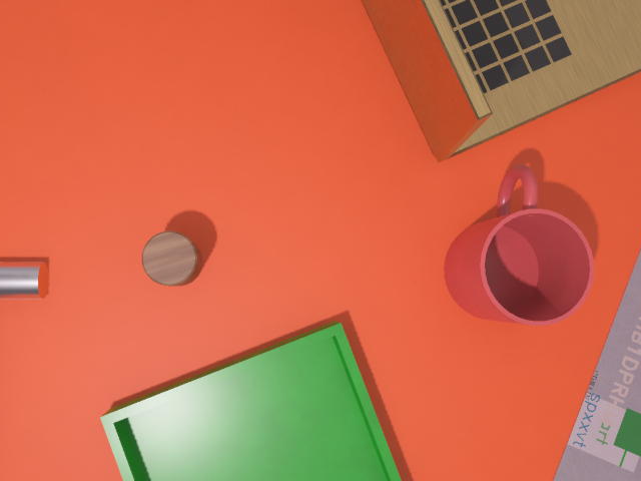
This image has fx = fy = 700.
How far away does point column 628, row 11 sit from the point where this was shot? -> 22.3 inches
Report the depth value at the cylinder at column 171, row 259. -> 18.4 inches
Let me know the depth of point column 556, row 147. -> 22.2 inches
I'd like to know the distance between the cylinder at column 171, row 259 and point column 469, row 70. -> 9.2 inches
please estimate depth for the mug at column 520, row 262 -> 21.7 inches
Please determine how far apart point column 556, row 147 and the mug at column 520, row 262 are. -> 3.9 inches
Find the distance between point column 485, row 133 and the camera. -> 21.5 inches
